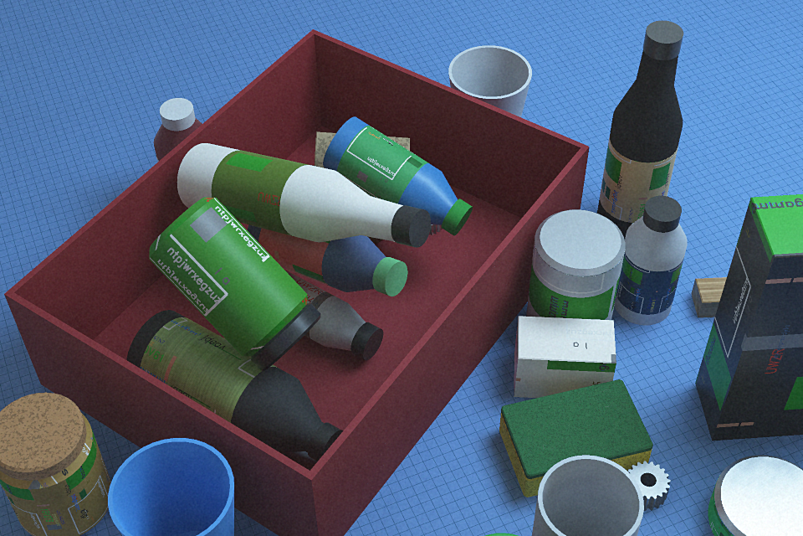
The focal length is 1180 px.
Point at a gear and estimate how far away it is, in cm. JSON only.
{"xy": [653, 482], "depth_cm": 92.8}
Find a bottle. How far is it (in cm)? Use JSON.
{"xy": [294, 198], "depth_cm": 93.8}
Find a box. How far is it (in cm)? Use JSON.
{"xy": [562, 354], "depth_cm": 95.6}
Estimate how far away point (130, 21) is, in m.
1.344
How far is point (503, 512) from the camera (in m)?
0.923
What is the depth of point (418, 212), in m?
0.902
